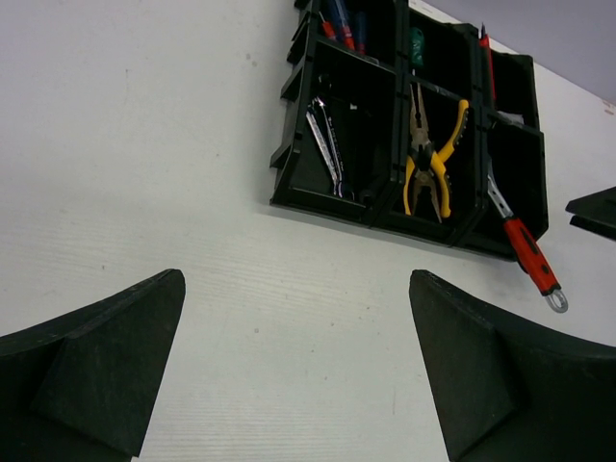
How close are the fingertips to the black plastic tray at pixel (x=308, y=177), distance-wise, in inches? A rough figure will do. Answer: 12 inches
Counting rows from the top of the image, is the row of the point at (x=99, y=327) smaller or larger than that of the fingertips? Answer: larger
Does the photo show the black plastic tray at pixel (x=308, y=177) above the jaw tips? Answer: yes
